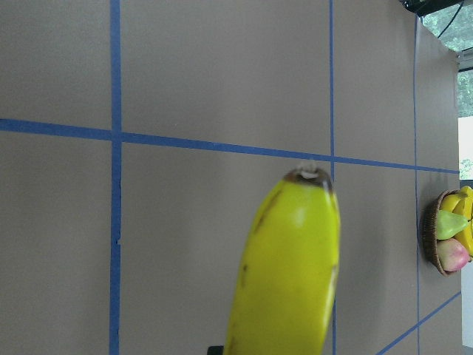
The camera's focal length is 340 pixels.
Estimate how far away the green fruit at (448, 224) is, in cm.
80.1
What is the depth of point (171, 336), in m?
0.374
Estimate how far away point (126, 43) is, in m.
0.343
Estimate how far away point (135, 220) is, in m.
0.347
